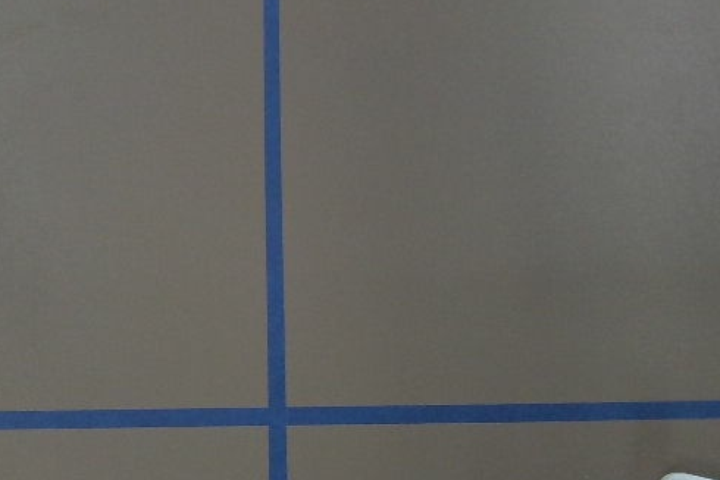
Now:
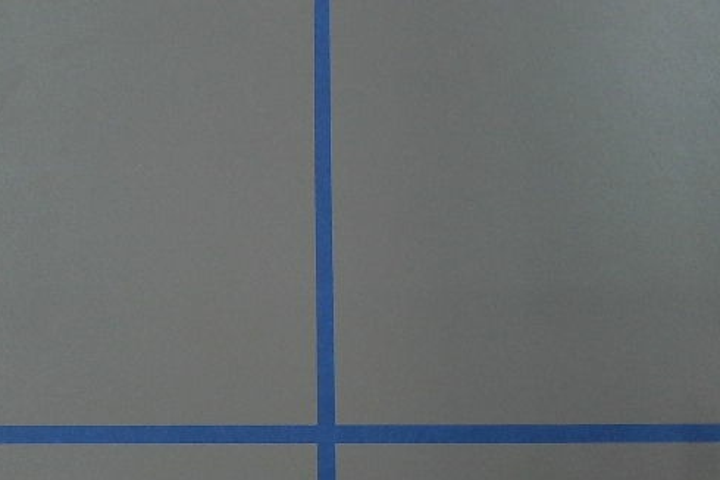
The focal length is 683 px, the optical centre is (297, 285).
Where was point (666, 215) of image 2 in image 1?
[617, 193]
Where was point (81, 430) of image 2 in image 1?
[29, 417]
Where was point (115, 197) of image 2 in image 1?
[63, 181]
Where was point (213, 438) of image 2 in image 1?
[163, 422]
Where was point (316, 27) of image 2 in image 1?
[267, 8]
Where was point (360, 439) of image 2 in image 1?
[311, 421]
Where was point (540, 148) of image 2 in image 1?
[491, 128]
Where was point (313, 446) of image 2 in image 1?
[265, 429]
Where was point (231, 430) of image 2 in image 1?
[181, 415]
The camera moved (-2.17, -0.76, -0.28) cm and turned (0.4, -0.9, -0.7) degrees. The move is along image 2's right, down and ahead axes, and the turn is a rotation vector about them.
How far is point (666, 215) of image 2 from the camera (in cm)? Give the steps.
Same point in image 1: (617, 193)
Lens distortion: small
Without the rotation = (617, 193) rotated by (-0.4, 0.9, 0.7) degrees = (631, 201)
Shift in x = 631 − 666 = -35 px
Pixels from centre = 631 − 297 = 334 px
Depth = (focal length × move right − pixels from centre × move ahead) / shift = (683 × (-2.17) − 334 × (-0.28)) / (-35) = (-1482.11 − (-93.52)) / (-35) = -1388.59 / (-35) = 39.7 cm
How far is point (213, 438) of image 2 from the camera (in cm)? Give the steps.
Same point in image 1: (163, 422)
Lens distortion: small
Without the rotation = (163, 422) rotated by (-0.4, 0.9, 0.7) degrees = (172, 425)
Shift in x = 172 − 213 = -41 px
Pixels from centre = 172 − 297 = -125 px
Depth = (focal length × move right − pixels from centre × move ahead) / shift = (683 × (-2.17) − (-125) × (-0.28)) / (-41) = (-1482.11 − 35) / (-41) = -1517.11 / (-41) = 37.0 cm
